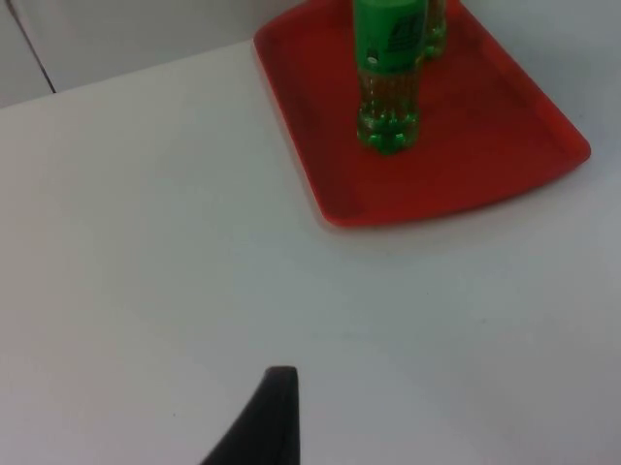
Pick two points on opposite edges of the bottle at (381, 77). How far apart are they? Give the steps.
Real span: about 5.3 cm
Opposite edges: (359, 77), (419, 77)
Apparent span = 419 - 359 = 60 px
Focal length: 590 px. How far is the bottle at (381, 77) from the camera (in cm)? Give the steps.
Distance = focal length * real span / apparent span = 590 * 5.3 / 60 = 52.1 cm
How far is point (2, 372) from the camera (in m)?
0.469
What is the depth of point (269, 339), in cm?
46.7
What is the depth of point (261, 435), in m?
0.086
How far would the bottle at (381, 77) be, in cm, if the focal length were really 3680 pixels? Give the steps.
Distance = focal length * real span / apparent span = 3680 * 5.3 / 60 = 325.1 cm
